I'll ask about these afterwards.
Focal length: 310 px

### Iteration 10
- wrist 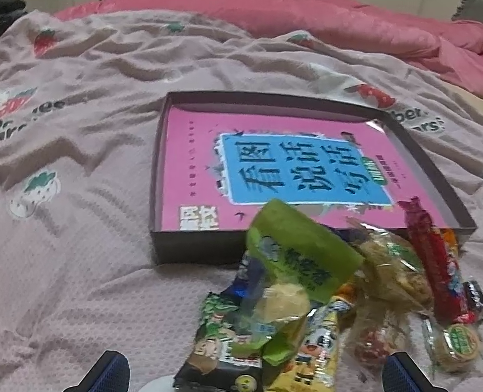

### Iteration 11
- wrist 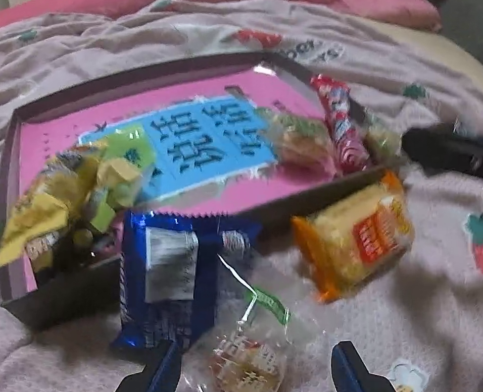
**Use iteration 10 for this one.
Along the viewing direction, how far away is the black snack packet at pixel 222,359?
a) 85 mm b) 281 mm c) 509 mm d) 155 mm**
d

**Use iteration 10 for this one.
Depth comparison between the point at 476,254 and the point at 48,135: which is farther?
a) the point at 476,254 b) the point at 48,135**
b

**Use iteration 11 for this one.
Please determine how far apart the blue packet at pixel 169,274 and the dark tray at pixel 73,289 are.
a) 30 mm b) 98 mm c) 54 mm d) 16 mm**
c

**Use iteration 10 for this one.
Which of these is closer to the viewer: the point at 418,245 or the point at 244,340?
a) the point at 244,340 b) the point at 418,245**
a

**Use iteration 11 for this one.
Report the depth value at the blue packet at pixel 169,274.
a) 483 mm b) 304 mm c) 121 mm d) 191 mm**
c

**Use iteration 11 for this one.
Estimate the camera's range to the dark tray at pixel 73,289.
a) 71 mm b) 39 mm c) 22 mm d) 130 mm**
d

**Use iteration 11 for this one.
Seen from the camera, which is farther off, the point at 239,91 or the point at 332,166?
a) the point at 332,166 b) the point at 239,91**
b

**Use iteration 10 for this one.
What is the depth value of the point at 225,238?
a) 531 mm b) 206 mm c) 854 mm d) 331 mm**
b

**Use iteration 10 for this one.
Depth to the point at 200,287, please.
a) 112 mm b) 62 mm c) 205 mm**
c

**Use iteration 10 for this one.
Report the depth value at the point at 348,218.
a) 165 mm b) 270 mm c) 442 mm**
b

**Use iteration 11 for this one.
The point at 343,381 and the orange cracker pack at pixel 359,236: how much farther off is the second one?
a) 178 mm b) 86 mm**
b

